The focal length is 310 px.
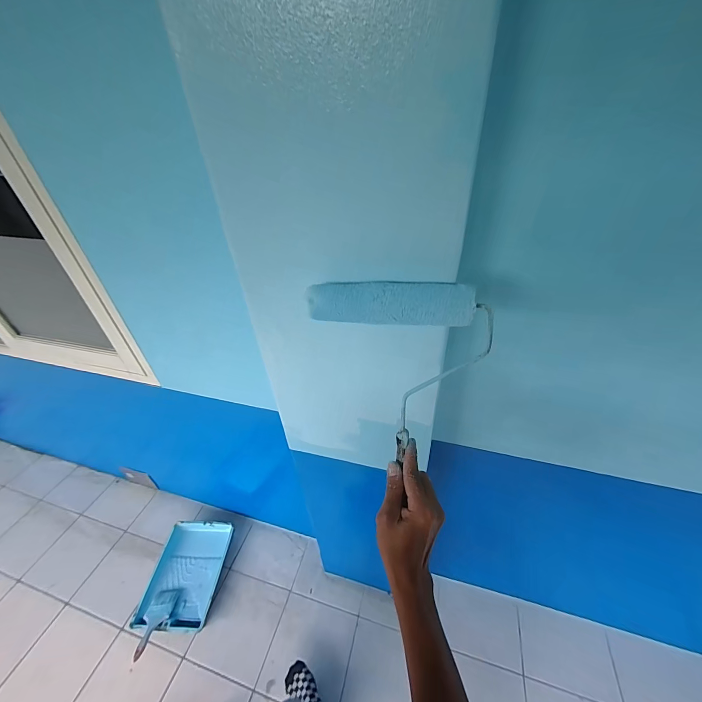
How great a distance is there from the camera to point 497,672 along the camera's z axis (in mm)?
1128

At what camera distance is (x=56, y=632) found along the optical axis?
1.264m

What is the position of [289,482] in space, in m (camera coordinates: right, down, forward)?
(-0.308, 0.659, 1.576)

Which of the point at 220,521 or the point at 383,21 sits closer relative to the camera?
the point at 383,21

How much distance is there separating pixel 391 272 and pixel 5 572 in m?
2.220

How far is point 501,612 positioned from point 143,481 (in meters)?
1.838

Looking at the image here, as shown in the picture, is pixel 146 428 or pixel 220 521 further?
pixel 146 428

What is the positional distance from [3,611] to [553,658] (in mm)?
2212

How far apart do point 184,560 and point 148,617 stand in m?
0.203

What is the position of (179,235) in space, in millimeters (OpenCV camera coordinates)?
(-521, -351, 952)

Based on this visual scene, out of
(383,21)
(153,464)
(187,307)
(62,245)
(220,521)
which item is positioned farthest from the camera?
(153,464)

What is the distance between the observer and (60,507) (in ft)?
5.508

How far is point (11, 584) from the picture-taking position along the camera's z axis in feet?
4.612

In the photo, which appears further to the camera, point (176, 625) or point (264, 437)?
point (264, 437)

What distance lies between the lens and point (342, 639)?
1.205 m

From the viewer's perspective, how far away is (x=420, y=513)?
36.2 centimetres

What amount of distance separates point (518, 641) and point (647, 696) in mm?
385

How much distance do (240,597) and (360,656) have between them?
1.774ft

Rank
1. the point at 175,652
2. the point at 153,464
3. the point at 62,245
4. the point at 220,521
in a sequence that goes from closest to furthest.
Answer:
the point at 62,245, the point at 175,652, the point at 220,521, the point at 153,464

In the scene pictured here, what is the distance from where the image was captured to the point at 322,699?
1.087 metres

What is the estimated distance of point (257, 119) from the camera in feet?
1.403

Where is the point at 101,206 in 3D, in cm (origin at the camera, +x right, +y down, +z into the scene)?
(-64.8, -37.5, 81.6)

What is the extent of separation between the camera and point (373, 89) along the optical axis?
0.452 meters
